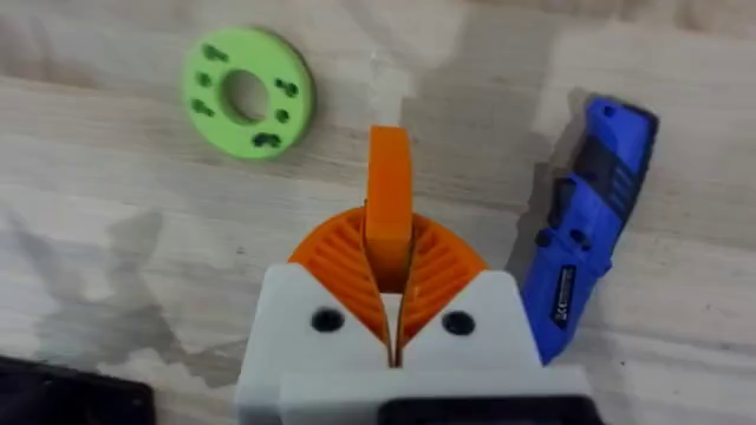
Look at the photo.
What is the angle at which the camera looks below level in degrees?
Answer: 67 deg
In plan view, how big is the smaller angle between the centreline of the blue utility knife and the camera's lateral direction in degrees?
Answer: 78 deg
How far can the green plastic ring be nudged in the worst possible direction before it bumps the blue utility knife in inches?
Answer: 7 in
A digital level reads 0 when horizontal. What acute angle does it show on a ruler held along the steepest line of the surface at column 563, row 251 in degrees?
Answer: 15 deg
